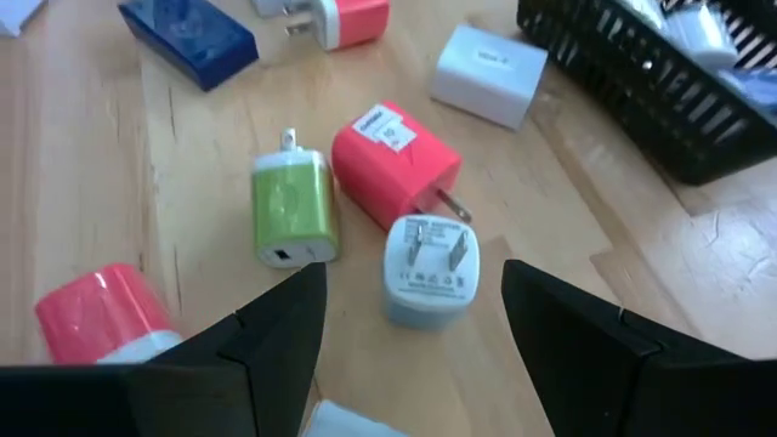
In the image, to move the green USB wall charger to the white charger block at pixel (489, 66), is the direction down or up? Return JSON.
=> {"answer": "up"}
From the camera's view, does the white charger block at pixel (489, 66) sit to the right or to the left of the green USB wall charger? Return JSON.
=> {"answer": "right"}
Picture the camera frozen in place: which way must the black basket at pixel (686, 117) move to reach the horizontal centre of the image? Return JSON.
=> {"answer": "left"}
Which way, up or down in the image, would the black basket at pixel (686, 117) have to slide to end up at the green USB wall charger? Return JSON.
=> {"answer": "down"}
